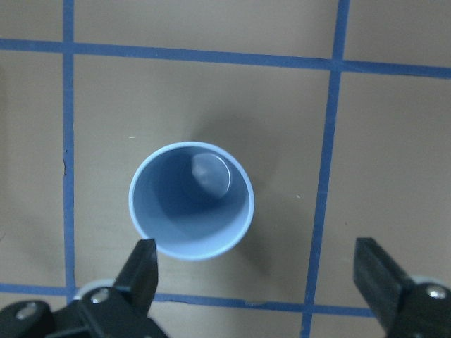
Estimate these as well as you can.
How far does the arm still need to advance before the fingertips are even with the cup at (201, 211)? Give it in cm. Something like 12.9 centimeters.
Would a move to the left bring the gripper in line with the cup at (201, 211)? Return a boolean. True
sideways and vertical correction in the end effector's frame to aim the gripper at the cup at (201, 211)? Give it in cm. You'd move 4.1 centimeters left and 2.7 centimeters down.
